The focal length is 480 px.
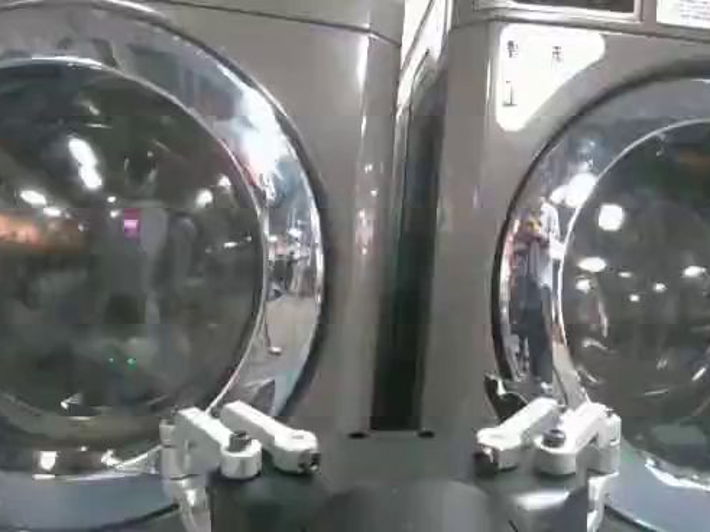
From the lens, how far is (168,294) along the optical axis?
23.27 inches

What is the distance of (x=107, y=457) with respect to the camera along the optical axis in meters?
0.552

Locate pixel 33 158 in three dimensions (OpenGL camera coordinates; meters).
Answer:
(-0.367, 0.123, -0.549)

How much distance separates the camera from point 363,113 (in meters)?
0.580

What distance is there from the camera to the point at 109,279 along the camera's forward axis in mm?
579

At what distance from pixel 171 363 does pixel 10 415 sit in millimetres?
190

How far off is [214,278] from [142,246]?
93 millimetres

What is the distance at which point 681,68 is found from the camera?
0.594 metres

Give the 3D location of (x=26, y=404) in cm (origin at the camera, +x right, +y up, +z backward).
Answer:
(-39.5, -16.6, -57.2)

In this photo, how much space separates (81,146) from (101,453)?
0.356 metres

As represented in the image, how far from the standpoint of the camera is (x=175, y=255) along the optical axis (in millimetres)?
588

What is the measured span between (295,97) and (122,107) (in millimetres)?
193

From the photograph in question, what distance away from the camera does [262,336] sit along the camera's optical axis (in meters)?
0.569

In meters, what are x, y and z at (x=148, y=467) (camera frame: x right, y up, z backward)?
(-0.239, -0.233, -0.549)

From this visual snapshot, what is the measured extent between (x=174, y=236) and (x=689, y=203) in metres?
0.689

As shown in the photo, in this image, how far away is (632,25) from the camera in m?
0.588

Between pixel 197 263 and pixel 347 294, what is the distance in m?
0.189

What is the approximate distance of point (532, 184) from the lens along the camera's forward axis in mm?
572
